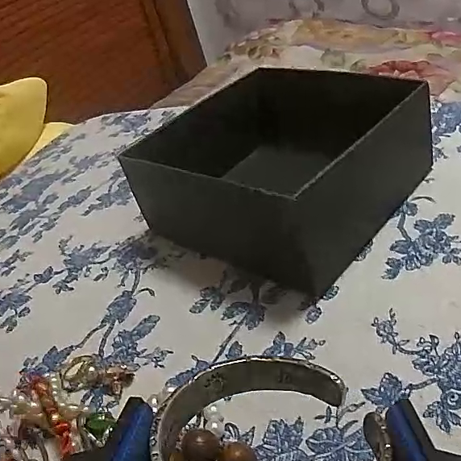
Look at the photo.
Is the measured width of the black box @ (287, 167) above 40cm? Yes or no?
No
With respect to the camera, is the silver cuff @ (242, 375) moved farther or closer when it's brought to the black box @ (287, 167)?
farther
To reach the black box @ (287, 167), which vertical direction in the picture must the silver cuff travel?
up
